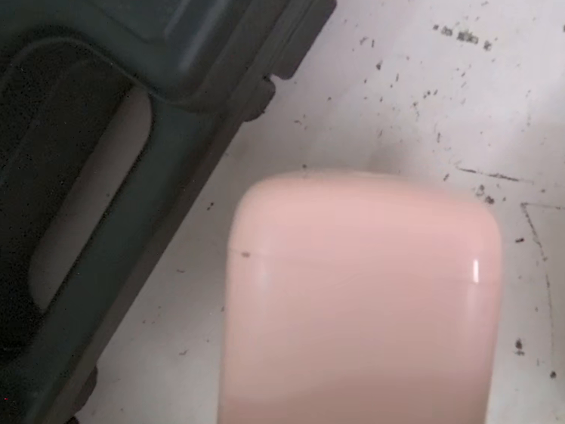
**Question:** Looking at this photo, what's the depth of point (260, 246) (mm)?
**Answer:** 95 mm

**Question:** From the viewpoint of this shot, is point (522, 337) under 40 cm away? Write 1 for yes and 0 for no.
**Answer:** 1

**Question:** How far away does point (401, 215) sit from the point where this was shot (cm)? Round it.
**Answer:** 9 cm

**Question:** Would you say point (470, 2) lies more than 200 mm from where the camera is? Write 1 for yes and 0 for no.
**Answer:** 0

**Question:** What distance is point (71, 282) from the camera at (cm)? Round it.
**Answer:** 15 cm

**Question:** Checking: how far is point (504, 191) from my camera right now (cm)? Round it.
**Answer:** 16 cm

